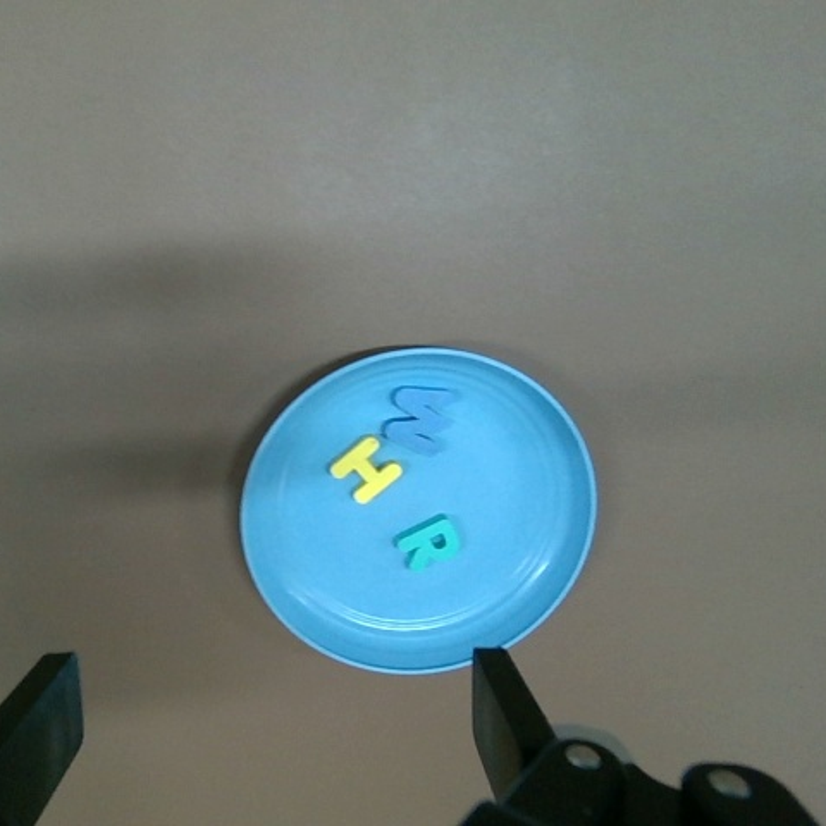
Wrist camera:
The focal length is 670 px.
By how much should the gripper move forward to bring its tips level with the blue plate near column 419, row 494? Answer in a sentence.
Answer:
Ignoring sideways offset, the blue plate near column 419, row 494 is ahead of the fingertips along the tool axis by 22.2 centimeters.
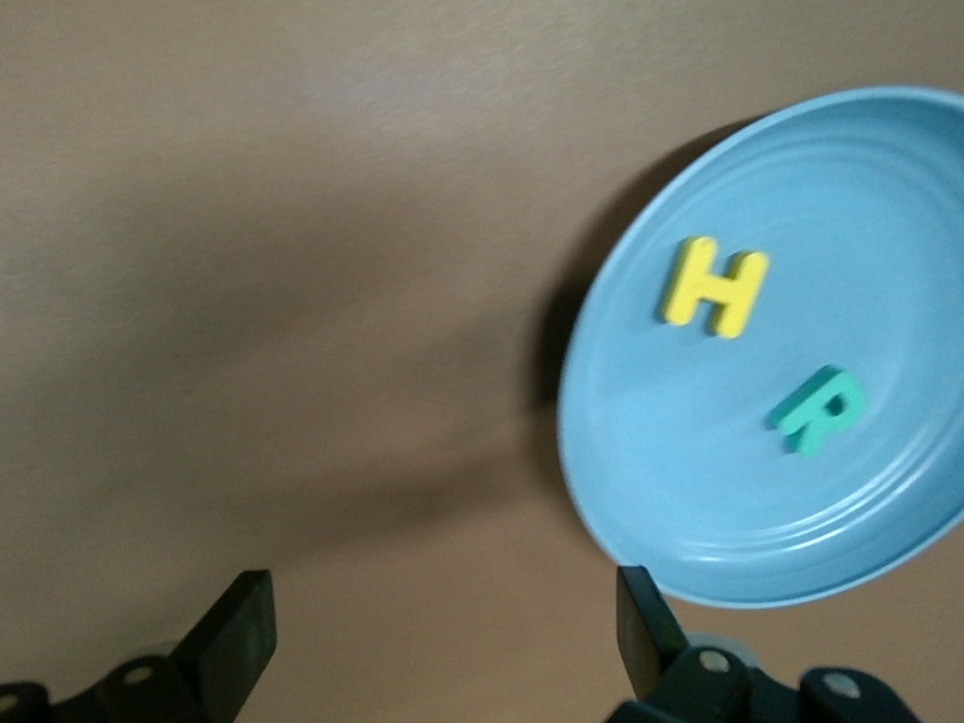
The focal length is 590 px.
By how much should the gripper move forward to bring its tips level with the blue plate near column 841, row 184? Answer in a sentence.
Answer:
Ignoring sideways offset, the blue plate near column 841, row 184 is ahead of the fingertips along the tool axis by 5.1 centimeters.
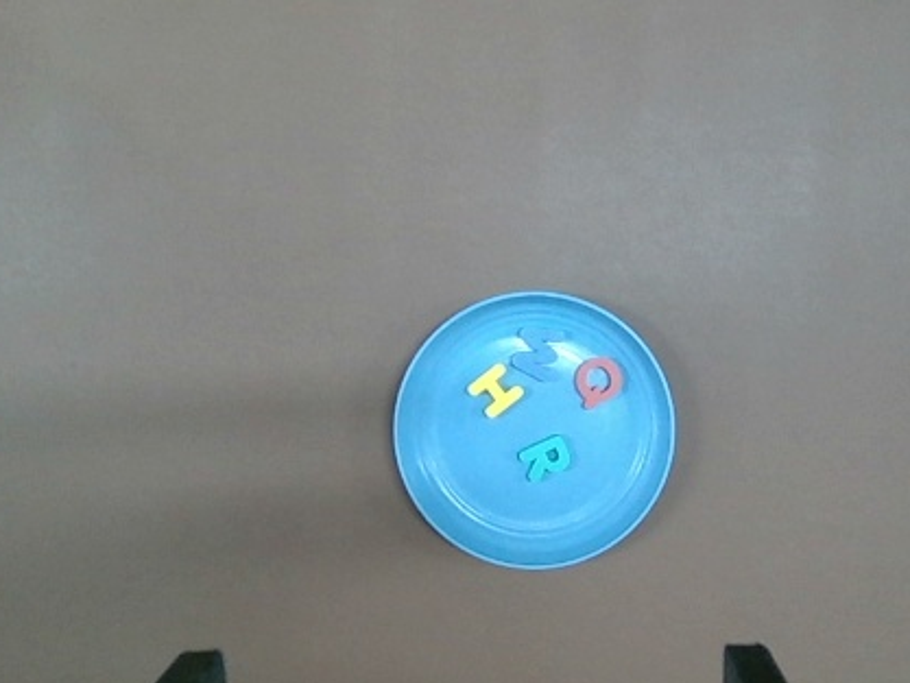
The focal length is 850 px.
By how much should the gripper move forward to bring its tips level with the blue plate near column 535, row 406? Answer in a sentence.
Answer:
Ignoring sideways offset, the blue plate near column 535, row 406 is ahead of the fingertips along the tool axis by 44.7 centimeters.
